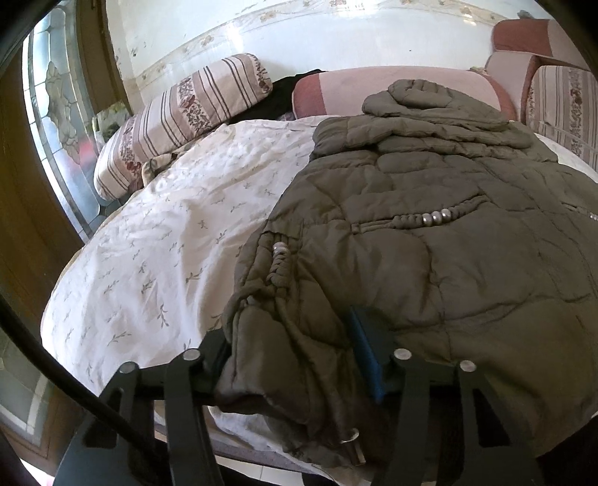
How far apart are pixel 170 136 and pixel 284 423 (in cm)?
82.4

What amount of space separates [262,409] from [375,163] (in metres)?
0.275

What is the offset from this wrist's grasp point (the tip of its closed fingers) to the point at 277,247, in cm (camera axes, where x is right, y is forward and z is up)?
(-1.3, 1.8, 3.6)

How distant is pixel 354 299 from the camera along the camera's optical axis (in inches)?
4.82

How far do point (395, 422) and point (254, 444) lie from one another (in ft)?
0.299

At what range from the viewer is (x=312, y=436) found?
0.231ft

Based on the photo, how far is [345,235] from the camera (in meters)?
0.158

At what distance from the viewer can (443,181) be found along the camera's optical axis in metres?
0.194

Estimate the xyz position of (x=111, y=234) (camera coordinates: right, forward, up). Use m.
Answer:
(-0.383, 0.361, 0.030)

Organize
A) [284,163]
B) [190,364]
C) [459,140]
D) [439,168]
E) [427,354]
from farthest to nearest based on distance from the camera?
[284,163], [459,140], [439,168], [427,354], [190,364]

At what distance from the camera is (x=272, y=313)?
0.103m

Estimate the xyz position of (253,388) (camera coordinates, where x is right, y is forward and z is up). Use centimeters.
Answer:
(-1.4, 6.4, -4.5)

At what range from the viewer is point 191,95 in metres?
0.576

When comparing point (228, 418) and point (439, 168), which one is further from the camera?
point (439, 168)

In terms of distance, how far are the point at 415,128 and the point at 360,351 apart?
321mm

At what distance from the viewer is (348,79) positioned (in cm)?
56.1

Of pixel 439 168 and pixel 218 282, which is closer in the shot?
pixel 218 282

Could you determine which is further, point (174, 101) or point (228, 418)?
point (174, 101)

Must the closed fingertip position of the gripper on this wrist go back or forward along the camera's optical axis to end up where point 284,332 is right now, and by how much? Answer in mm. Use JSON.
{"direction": "back", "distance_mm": 36}

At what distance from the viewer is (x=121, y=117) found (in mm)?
751

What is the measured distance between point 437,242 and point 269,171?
12.65 inches

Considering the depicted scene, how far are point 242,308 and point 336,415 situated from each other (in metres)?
0.062

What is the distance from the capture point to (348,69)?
1.938 feet

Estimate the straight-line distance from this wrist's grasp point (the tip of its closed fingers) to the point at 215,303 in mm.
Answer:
65

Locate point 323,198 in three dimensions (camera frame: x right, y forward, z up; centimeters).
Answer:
(2.3, 19.8, 4.5)

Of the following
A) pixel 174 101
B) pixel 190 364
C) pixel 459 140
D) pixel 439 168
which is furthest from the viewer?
pixel 174 101

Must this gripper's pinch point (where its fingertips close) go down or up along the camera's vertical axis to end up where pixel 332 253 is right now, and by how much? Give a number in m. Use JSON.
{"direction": "up", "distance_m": 0.032}
